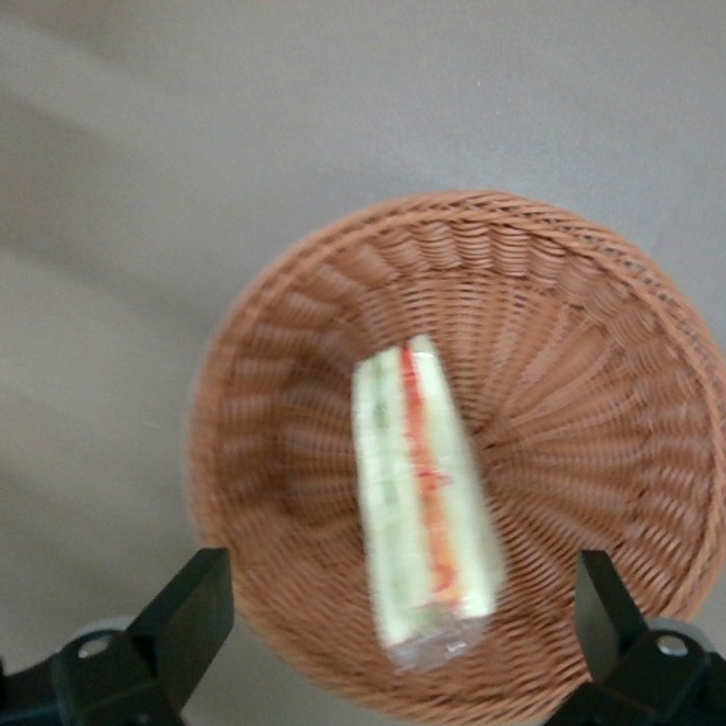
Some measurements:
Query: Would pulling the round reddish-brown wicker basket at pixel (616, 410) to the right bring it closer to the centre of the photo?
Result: no
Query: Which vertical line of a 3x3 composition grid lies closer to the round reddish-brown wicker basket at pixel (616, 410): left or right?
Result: right
